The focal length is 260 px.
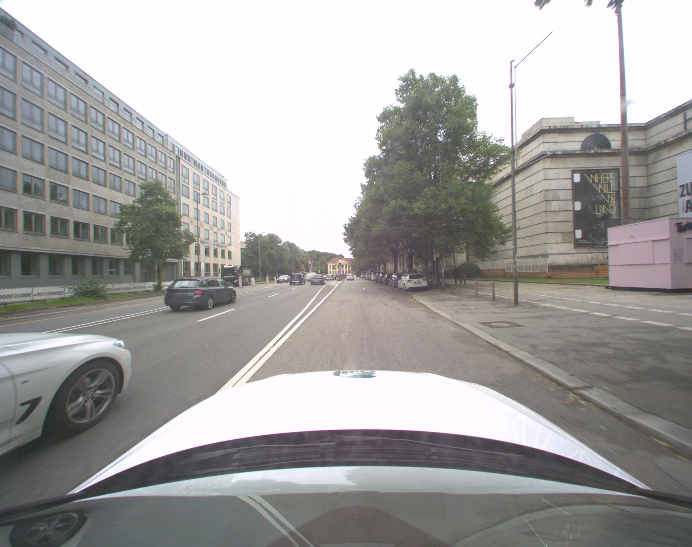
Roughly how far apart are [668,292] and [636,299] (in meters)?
2.40

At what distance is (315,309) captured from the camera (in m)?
10.9

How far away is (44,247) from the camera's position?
22011 millimetres

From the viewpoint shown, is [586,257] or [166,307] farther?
[586,257]

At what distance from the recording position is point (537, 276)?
2521 cm

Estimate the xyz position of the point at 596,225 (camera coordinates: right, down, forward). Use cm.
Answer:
(2509, -469, 2640)

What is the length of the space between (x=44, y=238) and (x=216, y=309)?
2334 centimetres

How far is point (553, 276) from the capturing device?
76.3 feet

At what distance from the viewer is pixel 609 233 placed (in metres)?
13.2

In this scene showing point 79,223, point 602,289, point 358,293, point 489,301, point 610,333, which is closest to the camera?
point 610,333

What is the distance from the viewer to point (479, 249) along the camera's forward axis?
20295 mm

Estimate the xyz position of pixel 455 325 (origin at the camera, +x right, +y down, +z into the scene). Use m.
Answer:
(2.93, 1.47, 7.23)

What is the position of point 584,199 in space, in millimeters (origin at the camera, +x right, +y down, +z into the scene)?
(23897, -7260, 26478)

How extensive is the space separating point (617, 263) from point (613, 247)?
0.79 m

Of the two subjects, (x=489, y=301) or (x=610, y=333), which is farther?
(x=489, y=301)

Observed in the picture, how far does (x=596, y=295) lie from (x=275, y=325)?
513 inches

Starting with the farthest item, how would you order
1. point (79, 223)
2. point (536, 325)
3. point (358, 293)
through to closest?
point (79, 223)
point (358, 293)
point (536, 325)

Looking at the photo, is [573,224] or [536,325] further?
[573,224]

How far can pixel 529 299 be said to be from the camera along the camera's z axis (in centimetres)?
1116

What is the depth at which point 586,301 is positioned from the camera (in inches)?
380

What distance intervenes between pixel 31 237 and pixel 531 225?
46.9 metres

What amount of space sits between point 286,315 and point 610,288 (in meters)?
16.1

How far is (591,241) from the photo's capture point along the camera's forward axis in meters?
26.4
